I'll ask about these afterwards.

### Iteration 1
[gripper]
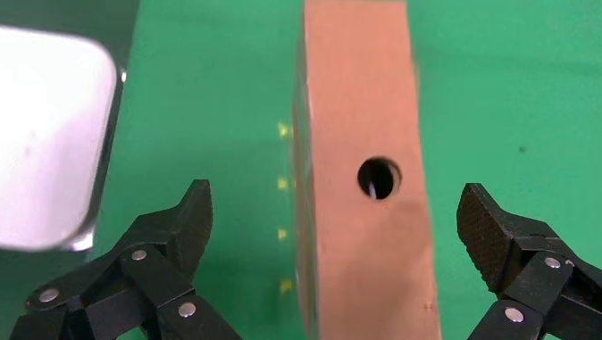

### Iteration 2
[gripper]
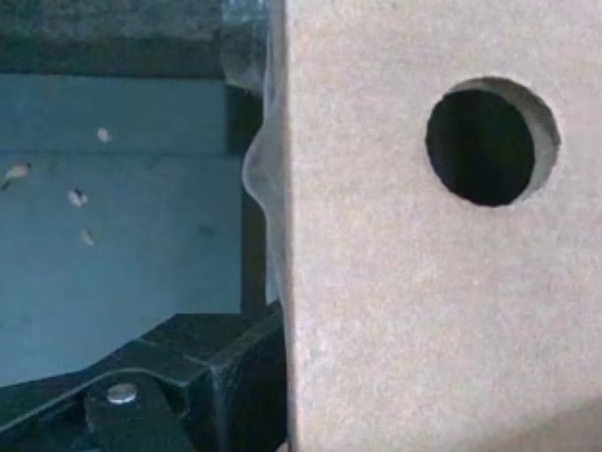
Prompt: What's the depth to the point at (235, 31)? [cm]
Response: 39.1 cm

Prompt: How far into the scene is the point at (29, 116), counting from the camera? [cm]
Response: 45.1 cm

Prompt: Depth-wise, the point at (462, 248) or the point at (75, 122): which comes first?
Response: The point at (462, 248)

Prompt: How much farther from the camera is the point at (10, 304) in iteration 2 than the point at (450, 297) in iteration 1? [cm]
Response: 7.9 cm

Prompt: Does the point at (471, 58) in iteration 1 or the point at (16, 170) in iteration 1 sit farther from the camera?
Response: The point at (16, 170) in iteration 1

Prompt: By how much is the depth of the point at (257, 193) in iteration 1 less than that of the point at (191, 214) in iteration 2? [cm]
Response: 7.1 cm

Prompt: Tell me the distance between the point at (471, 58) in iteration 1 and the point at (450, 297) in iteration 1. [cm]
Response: 27.5 cm

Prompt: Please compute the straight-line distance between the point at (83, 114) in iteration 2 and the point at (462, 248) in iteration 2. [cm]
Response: 36.5 cm

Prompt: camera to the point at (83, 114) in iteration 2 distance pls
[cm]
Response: 45.2 cm

